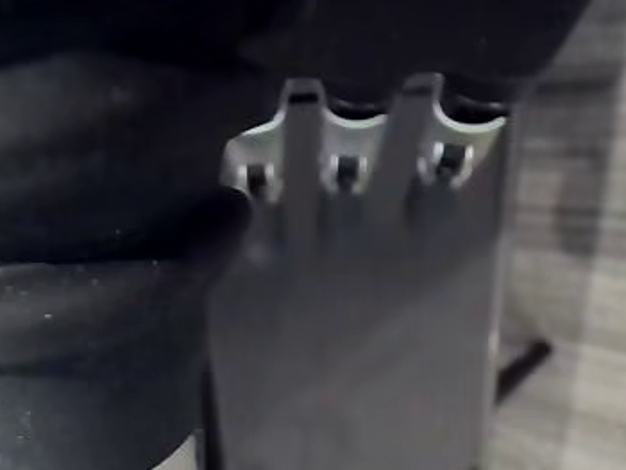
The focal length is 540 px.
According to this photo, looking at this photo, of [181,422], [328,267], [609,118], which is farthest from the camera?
[609,118]

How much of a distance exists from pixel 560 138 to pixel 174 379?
27.16 inches

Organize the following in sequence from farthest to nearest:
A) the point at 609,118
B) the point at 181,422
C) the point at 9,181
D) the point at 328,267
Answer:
the point at 609,118 → the point at 328,267 → the point at 181,422 → the point at 9,181

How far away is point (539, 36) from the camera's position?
0.089m

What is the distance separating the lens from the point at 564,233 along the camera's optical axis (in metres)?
0.685

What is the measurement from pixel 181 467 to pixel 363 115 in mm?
107

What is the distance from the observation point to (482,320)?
0.524 meters

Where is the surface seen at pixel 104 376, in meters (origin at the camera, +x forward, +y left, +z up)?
(0.055, 0.022, -0.015)

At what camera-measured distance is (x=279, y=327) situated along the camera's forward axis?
12.42 inches

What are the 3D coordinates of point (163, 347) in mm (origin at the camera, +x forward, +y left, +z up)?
(60, 17, -13)

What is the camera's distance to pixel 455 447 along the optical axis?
51.8 cm

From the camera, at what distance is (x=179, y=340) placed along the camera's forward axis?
0.063 metres

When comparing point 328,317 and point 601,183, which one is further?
point 601,183

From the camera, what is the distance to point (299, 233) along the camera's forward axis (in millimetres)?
319

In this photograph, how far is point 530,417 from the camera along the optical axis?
76.8 cm

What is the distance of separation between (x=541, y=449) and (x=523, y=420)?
0.155ft

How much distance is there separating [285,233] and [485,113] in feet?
0.592

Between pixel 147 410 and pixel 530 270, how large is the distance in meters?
0.733

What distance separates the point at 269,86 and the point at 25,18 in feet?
0.095

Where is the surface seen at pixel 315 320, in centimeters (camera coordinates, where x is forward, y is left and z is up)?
(33.8, -0.2, -5.5)

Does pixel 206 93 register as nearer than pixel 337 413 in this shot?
Yes

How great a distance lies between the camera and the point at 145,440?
0.060m
